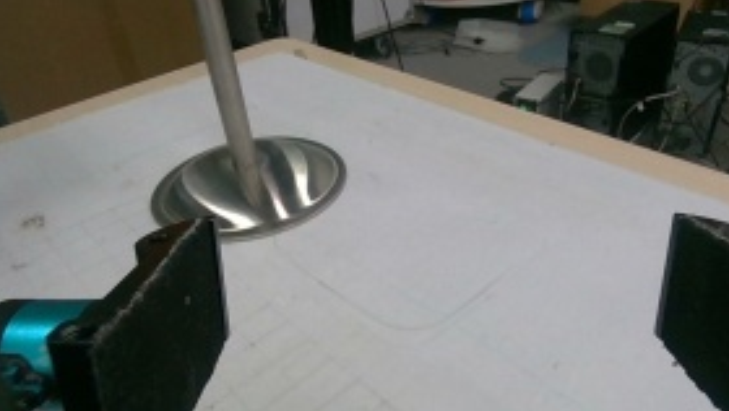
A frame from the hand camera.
The image puts the spot at (449, 136) at a depth of 47.7 cm.
From the lens, the spot at (121, 97) is about 67.6 cm away.
As far as I can tell, the spot at (58, 35) is 176.0 cm from the camera.
The depth of the spot at (136, 16) is 187.1 cm.
The distance separating the spot at (136, 16) and the spot at (535, 253) is roughly 185.9 cm.
Between the spot at (264, 269) and the spot at (233, 152), the greater distance from the camera belongs to the spot at (233, 152).
